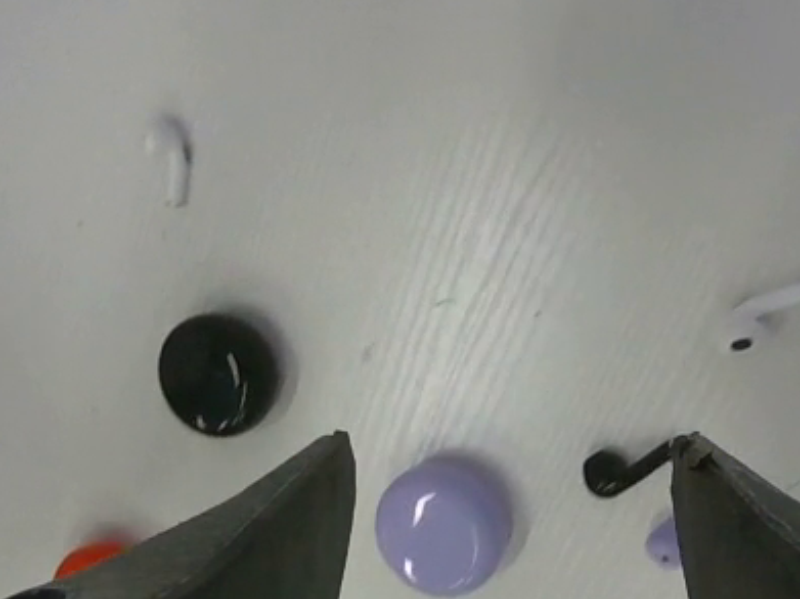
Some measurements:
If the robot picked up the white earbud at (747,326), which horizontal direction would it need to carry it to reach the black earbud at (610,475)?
left
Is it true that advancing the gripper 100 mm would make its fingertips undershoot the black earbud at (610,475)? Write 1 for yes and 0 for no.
0
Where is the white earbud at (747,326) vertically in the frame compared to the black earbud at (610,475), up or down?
up
